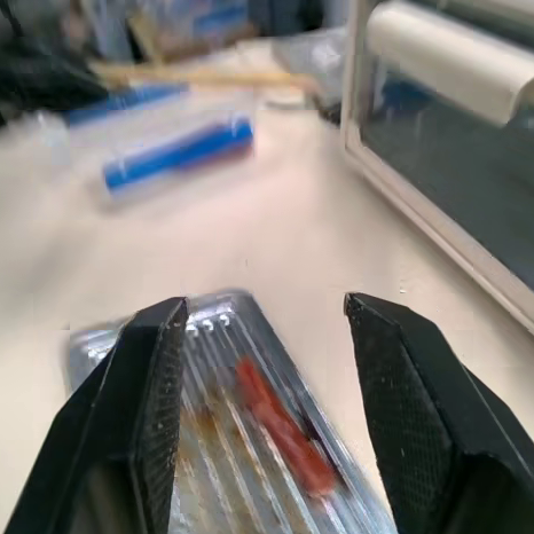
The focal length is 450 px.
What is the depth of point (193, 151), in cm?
43.0
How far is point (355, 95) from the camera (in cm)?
40.1
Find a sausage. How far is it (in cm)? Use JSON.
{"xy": [315, 474], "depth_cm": 24.0}
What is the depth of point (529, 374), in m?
0.288
